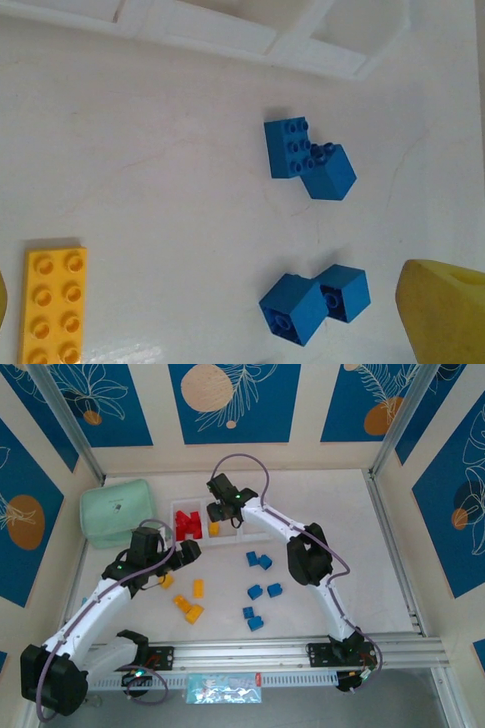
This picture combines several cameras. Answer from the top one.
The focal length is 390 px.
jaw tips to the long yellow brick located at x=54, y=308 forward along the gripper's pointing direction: 8 centimeters
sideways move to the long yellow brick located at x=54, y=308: 8 centimeters to the left
